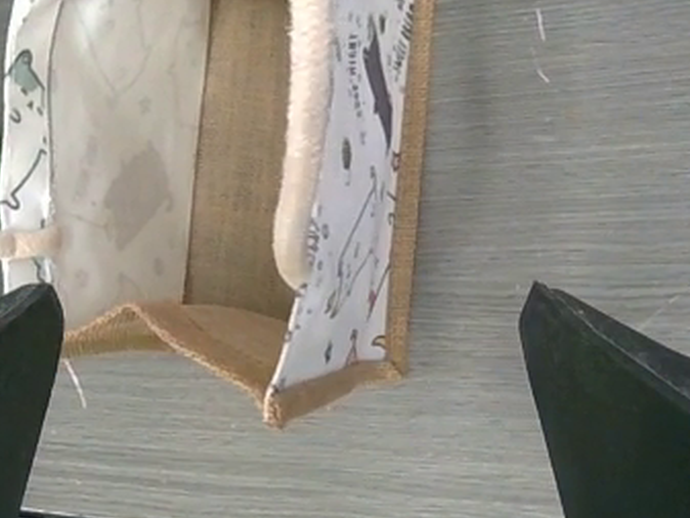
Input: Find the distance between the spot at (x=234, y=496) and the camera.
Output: 17 in
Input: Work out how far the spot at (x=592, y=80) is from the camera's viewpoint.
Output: 16 in
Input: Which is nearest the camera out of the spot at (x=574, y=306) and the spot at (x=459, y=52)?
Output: the spot at (x=574, y=306)
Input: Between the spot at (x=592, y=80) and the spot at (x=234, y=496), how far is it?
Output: 11 in
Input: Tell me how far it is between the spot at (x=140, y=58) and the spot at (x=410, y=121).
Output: 6 in
